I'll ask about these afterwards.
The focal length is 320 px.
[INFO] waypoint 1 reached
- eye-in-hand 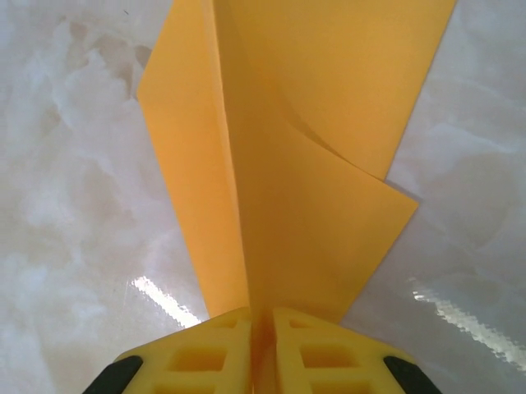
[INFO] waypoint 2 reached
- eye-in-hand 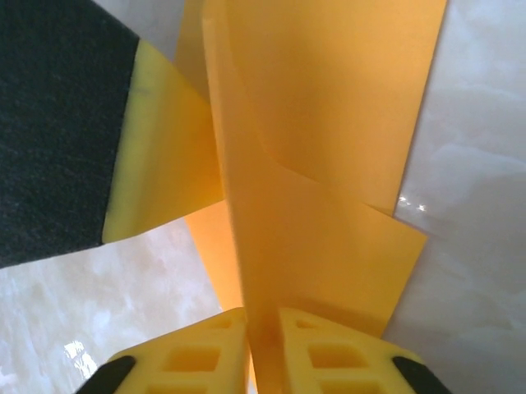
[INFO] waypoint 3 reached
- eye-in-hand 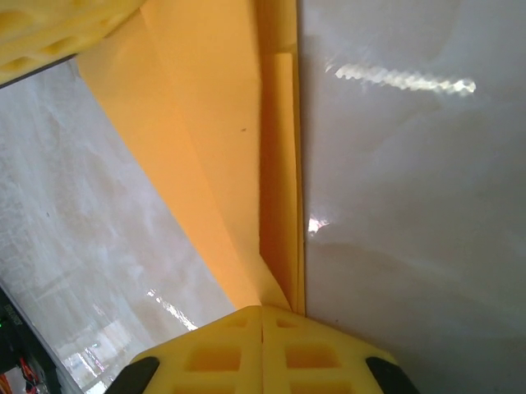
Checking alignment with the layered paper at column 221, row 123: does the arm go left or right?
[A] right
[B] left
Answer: B
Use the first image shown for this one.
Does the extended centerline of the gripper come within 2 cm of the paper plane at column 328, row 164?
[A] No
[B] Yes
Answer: A
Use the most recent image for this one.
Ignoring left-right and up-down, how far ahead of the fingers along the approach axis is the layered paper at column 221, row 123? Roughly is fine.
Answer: 1 cm.
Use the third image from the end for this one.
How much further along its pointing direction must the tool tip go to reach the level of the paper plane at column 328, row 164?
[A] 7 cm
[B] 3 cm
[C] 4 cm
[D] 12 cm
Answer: B
